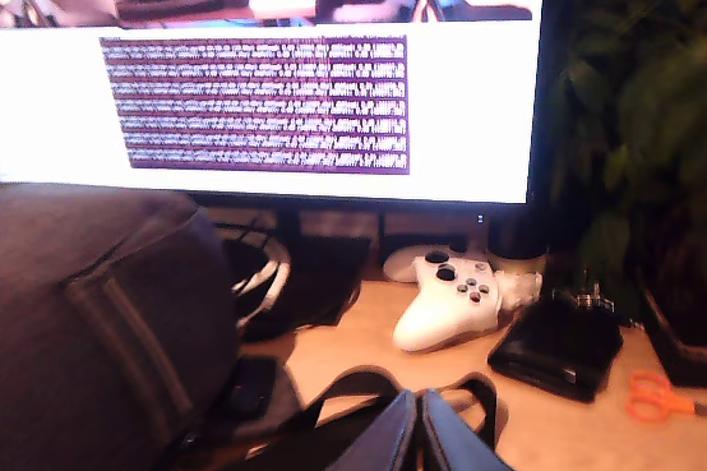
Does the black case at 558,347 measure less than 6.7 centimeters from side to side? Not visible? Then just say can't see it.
No.
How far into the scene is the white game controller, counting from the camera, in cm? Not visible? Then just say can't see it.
54.1
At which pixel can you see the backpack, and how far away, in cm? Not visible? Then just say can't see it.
93,361, 34.1 centimeters
